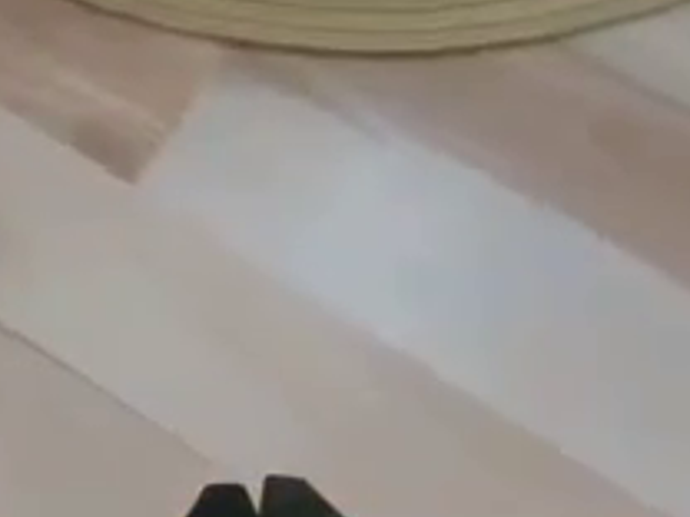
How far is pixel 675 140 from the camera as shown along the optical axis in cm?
25.7

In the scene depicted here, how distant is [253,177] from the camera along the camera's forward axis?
0.255m

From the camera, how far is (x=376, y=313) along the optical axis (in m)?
0.245

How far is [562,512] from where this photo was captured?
0.232 m

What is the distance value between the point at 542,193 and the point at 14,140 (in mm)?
124

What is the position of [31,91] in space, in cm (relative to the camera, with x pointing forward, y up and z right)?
(26.2, 4.2, -7.8)

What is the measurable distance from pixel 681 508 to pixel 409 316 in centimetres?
6.7

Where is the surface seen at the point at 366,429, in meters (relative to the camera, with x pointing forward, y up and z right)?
(0.237, -0.037, 0.004)

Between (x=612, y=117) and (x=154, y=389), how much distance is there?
0.119 m

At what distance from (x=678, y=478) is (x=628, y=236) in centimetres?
5.3

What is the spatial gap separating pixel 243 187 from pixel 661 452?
0.349 ft

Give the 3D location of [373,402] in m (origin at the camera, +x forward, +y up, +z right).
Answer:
(0.239, -0.032, 0.005)

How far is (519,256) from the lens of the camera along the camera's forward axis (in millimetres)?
249

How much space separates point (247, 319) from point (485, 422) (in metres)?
0.056

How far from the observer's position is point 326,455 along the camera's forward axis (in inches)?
9.27

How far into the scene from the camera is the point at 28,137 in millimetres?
259

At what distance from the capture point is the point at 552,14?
0.265m

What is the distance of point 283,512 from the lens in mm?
98
